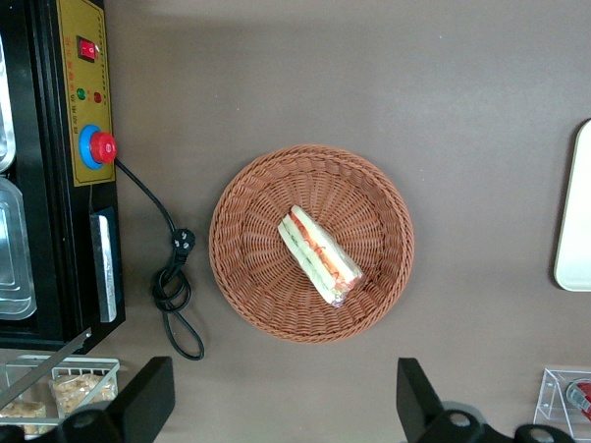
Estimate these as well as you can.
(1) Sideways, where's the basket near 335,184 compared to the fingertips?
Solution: Right by 41 mm.
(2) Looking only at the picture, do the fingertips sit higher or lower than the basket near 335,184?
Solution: Lower.
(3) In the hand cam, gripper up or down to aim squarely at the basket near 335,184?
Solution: Up.
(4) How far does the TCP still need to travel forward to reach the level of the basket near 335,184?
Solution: 412 mm.
